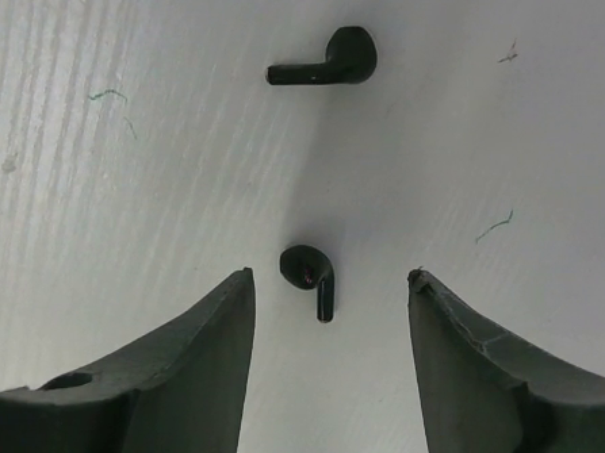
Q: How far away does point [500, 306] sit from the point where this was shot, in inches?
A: 7.8
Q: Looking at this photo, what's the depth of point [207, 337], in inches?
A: 3.8
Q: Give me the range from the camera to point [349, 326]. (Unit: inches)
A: 7.8
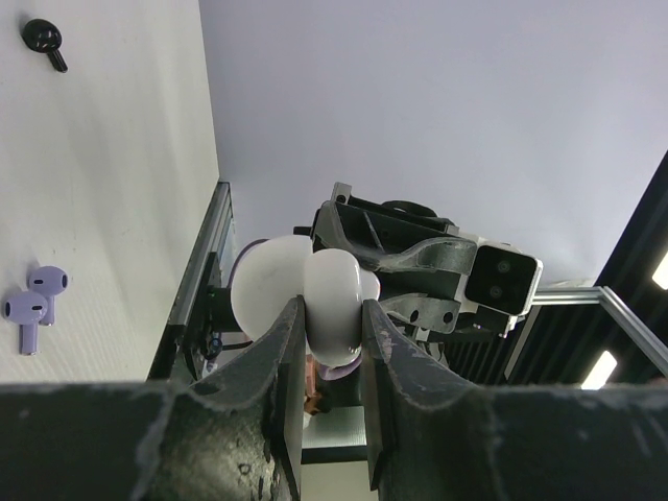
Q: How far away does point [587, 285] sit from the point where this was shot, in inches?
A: 41.5
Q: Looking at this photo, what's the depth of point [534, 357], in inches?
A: 124.4
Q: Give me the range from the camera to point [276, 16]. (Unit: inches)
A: 25.0
